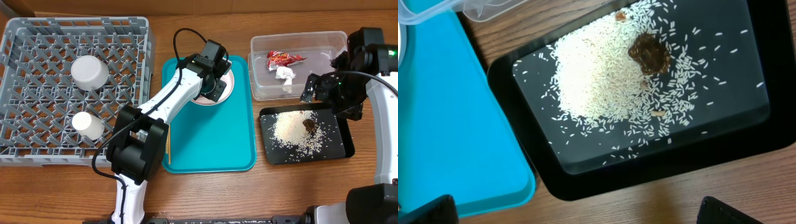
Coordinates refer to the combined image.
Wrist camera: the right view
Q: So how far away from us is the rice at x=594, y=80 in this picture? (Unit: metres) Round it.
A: 0.28
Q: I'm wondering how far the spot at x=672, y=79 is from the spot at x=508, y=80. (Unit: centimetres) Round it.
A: 18
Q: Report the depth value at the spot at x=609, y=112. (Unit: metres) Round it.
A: 0.30
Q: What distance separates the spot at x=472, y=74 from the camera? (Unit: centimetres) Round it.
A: 30
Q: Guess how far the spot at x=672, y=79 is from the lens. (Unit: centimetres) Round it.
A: 28
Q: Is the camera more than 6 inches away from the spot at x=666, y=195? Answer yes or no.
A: Yes.
